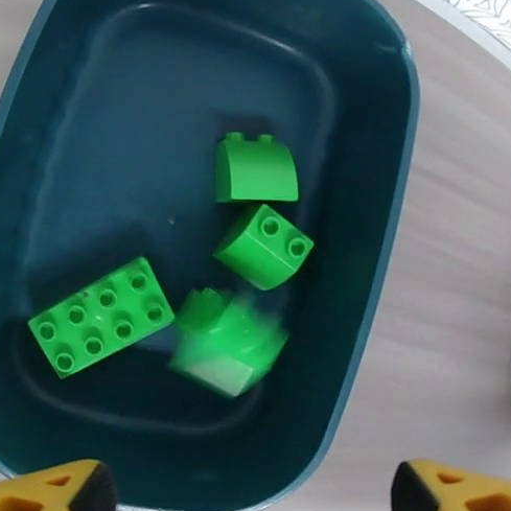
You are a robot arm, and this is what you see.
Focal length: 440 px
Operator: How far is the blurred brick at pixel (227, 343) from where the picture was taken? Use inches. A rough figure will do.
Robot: 8in
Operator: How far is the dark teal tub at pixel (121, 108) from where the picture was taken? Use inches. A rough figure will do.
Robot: 8in
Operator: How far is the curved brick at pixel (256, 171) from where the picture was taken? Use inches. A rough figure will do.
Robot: 7in
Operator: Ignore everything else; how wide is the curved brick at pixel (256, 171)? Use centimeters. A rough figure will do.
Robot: 4cm
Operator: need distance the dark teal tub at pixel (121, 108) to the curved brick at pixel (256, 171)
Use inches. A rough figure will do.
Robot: 3in
